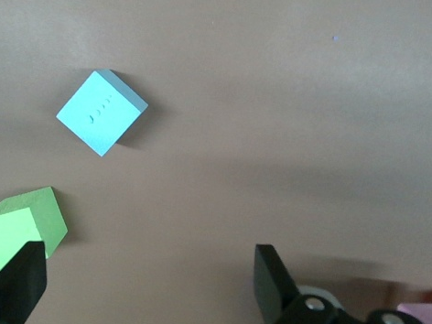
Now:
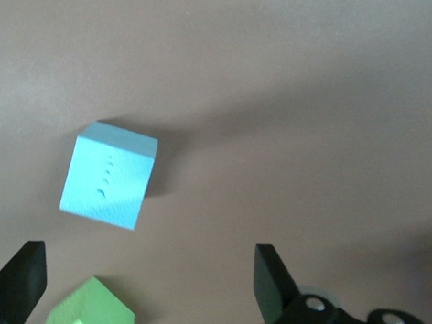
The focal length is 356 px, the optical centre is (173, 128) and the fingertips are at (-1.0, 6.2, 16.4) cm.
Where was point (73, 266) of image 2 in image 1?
[38, 172]
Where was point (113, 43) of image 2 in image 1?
[149, 18]
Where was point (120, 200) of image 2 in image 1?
[102, 131]
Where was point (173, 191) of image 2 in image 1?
[141, 149]
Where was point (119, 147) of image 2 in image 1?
[120, 92]
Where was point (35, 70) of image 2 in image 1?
[82, 11]
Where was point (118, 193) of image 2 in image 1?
[103, 125]
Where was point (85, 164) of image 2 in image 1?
[90, 92]
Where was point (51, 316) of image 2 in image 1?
[5, 200]
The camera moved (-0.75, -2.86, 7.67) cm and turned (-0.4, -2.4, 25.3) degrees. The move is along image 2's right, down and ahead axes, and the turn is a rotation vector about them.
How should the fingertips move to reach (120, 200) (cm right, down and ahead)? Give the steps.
Same point in image 1: (102, 131)
Lens distortion: small
With the camera's turn undone = (102, 131) rotated by (0.4, 2.4, -25.3) degrees = (124, 155)
Parallax in y = 155 - 200 = -45 px
Pixels from centre = 155 - 128 = 27 px
Depth = (focal length * move down - pixels from centre * move ahead) / parallax = (356 * (-2.86) - 27 * 7.67) / (-45) = (-1018.16 - 207.09) / (-45) = -1225.25 / (-45) = 27.2 cm
Right of the camera = (x - centre x) * depth / focal length = (120 - 173) * 27.2 / 356 = -4.0 cm
Down from the camera = (y - centre y) * depth / focal length = (200 - 128) * 27.2 / 356 = 5.5 cm
Offset = (right, down, depth) - fingertips = (-4.0, 5.5, 27.2) - (-1.0, 6.2, 16.4) = (-3.0, -0.7, 10.8) cm
If I closed now, would that point be between the fingertips? no
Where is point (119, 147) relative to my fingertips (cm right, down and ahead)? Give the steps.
Same point in image 1: (120, 92)
Lens distortion: small
With the camera's turn undone = (120, 92) rotated by (0.4, 2.4, -25.3) degrees = (124, 113)
Parallax in y = 113 - 147 = -34 px
Pixels from centre = 113 - 128 = -15 px
Depth = (focal length * move down - pixels from centre * move ahead) / parallax = (356 * (-2.86) - (-15) * 7.67) / (-34) = (-1018.16 - (-115.05)) / (-34) = -903.11 / (-34) = 26.6 cm
Right of the camera = (x - centre x) * depth / focal length = (119 - 173) * 26.6 / 356 = -4.0 cm
Down from the camera = (y - centre y) * depth / focal length = (147 - 128) * 26.6 / 356 = 1.4 cm
Offset = (right, down, depth) - fingertips = (-4.0, 1.4, 26.6) - (-1.0, 6.2, 16.4) = (-3.0, -4.8, 10.2) cm
If I closed now, would that point be between the fingertips? no
